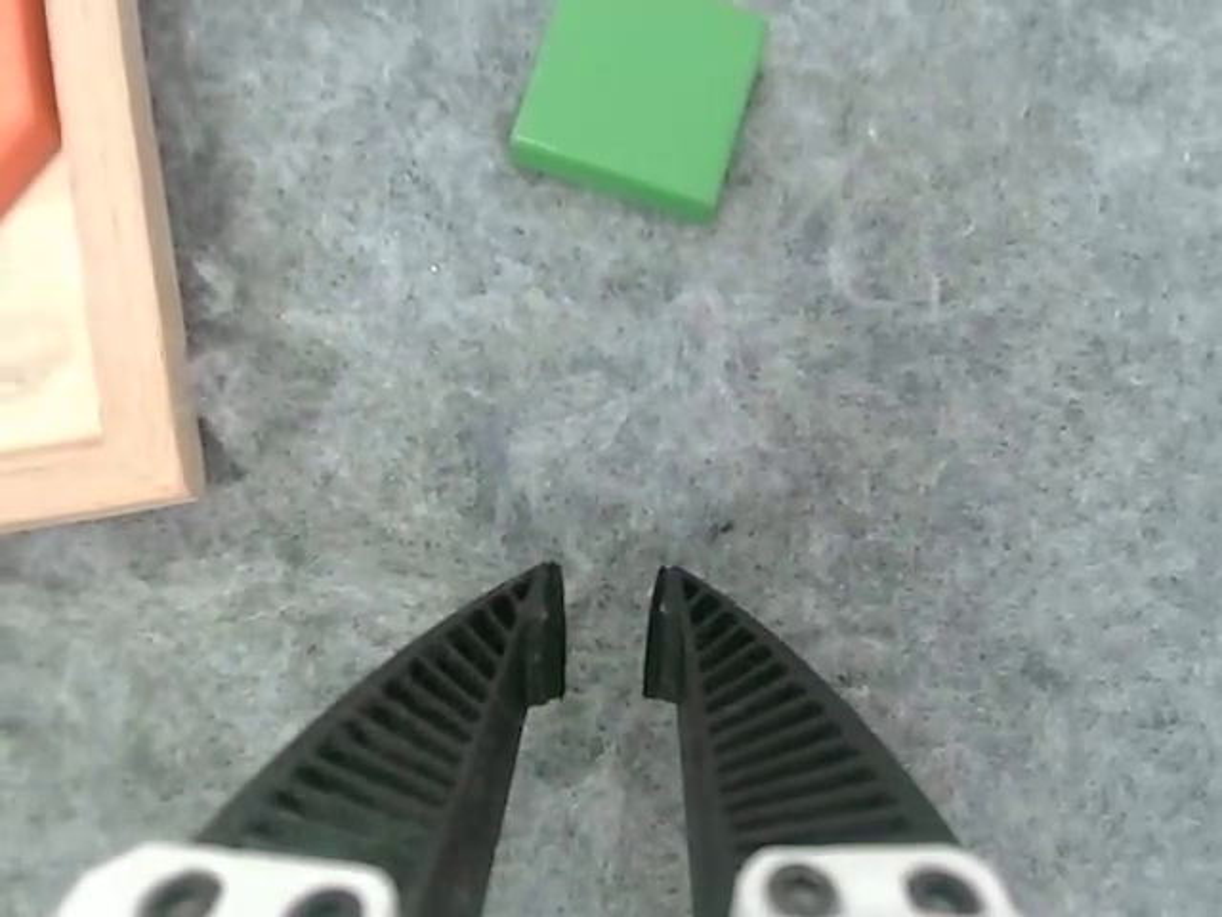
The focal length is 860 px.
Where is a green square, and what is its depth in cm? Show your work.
Position in the image: (640, 98)
Edges: (536, 56), (740, 121)
Size in pixels = √((740 - 536)² + (121 - 56)²) = 214 px
Physical size ≈ 3.5 cm
Depth = focal length · physical size / size in pixels = 860 · 3.5 / 214 = 14.1 cm
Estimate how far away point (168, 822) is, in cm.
13.1
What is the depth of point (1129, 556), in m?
0.162
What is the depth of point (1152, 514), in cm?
16.3
